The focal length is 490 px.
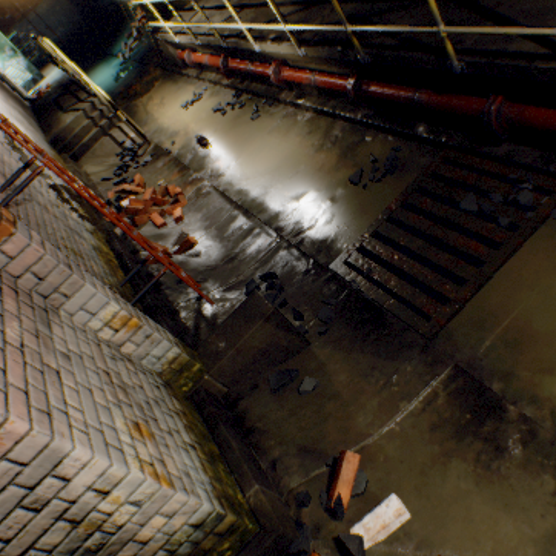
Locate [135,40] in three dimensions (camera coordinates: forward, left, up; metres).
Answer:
(16.38, 4.41, 7.46)

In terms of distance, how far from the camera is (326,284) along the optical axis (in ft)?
14.3

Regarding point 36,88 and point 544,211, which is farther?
point 36,88

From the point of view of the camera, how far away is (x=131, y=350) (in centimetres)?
332

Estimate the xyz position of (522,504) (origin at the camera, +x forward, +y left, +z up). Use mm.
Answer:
(2406, -1278, -1182)

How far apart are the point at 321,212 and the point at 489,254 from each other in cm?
208

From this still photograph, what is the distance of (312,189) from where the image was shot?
5.68 m

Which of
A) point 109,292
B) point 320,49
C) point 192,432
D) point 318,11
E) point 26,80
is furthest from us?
point 26,80

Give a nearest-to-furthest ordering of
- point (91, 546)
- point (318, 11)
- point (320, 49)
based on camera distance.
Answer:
point (91, 546), point (320, 49), point (318, 11)

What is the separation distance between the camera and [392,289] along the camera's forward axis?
4.00m

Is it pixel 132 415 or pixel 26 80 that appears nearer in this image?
pixel 132 415

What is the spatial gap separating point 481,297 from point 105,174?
7.68 metres

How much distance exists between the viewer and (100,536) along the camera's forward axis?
83.7 inches

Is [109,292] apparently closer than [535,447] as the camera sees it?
No

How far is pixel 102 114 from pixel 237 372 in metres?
8.48

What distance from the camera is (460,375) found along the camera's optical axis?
3.08m

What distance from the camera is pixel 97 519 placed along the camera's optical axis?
2082mm

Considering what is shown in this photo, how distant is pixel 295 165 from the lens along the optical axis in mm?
6253

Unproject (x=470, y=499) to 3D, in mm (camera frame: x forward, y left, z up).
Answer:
(2542, -1054, -1212)

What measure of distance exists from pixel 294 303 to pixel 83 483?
2676 millimetres

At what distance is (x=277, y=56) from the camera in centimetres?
678

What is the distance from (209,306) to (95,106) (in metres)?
7.53

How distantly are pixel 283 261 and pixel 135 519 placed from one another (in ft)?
10.1
